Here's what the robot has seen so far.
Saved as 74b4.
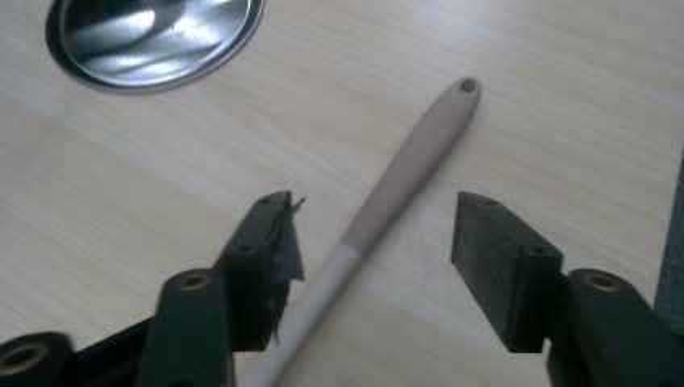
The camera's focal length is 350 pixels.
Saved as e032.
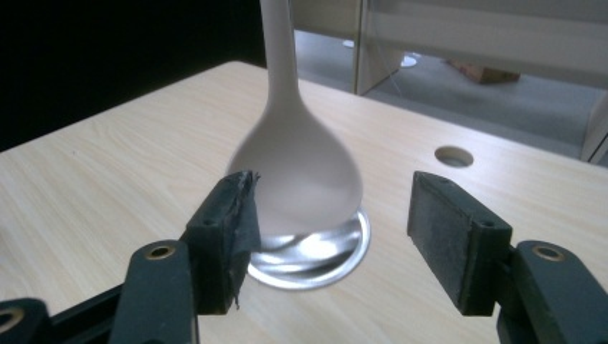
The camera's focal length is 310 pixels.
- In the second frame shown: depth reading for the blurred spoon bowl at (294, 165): 8.1 inches
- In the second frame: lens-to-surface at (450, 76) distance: 97.8 inches
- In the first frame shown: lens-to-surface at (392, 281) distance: 7.0 inches
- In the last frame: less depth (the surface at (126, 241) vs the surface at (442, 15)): The surface at (126, 241)
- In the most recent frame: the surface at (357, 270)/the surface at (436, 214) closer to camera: The surface at (436, 214)
